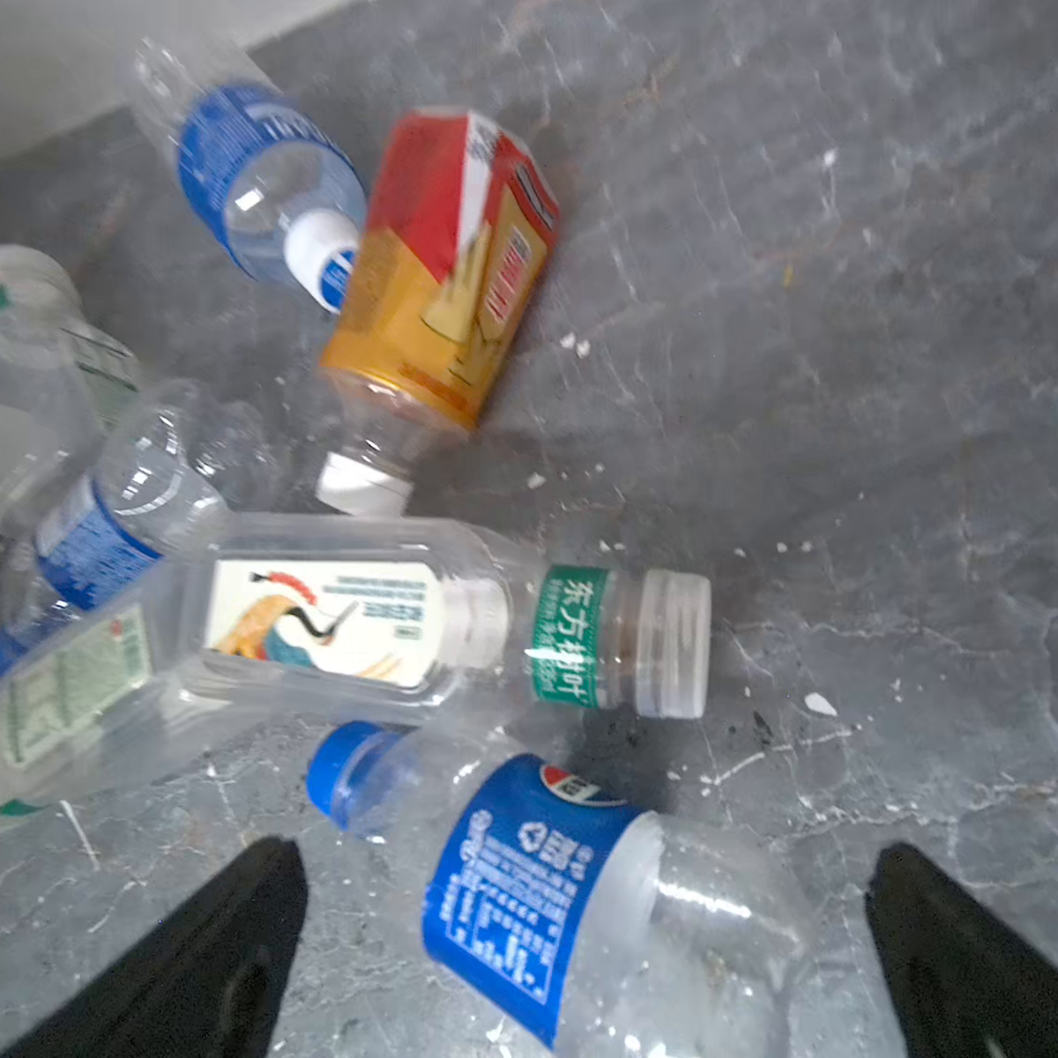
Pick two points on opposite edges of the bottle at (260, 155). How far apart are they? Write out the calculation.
Real span ≈ 5.7 cm
Endpoints: (199, 215), (304, 114)
Span in the image = √((304 − 199)² + (215 − 114)²) = 146 px
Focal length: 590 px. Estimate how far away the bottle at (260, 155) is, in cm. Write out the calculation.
Distance = focal length × real span ÷ span in the image = 590 × 5.7 ÷ 146 = 23.0 cm
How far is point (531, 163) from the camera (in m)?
0.21
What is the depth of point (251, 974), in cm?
8.0
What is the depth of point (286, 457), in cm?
27.6
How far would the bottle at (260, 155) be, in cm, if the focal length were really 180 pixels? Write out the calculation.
Distance = focal length × real span ÷ span in the image = 180 × 5.7 ÷ 146 = 7.0 cm
